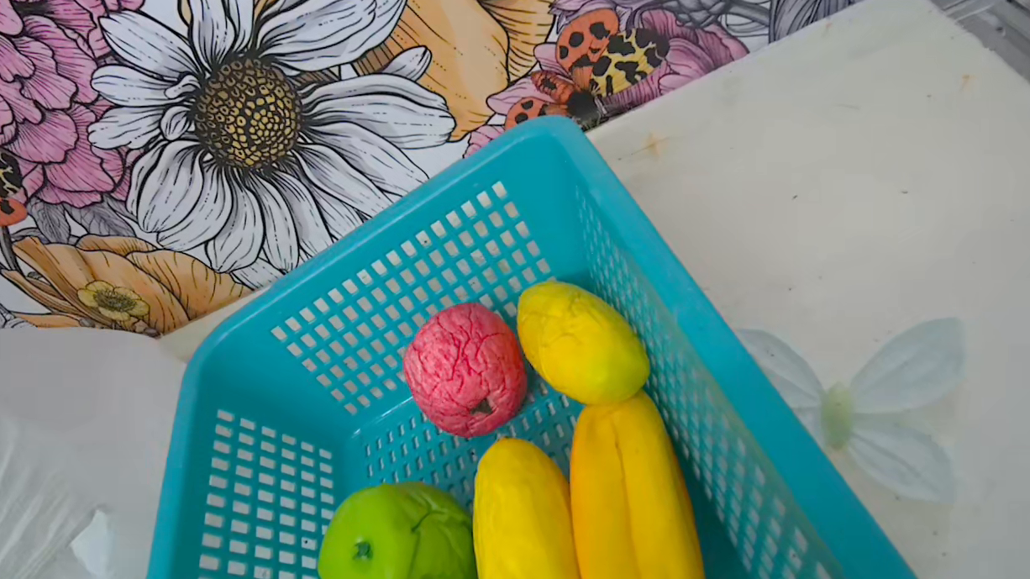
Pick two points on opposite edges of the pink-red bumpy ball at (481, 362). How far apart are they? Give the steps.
Real span ≈ 6.3 cm
Endpoints: (415, 402), (518, 340)
Span in the image = √((518 − 415)² + (402 − 340)²) = 120 px
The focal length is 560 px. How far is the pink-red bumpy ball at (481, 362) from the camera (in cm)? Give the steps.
Depth = focal length × real span ÷ span in the image = 560 × 6.3 ÷ 120 = 29.4 cm
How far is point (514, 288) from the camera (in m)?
0.371
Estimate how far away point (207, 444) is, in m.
0.309
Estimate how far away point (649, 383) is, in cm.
28.1
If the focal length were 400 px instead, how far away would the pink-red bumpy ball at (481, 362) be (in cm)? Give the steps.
Depth = focal length × real span ÷ span in the image = 400 × 6.3 ÷ 120 = 21.0 cm
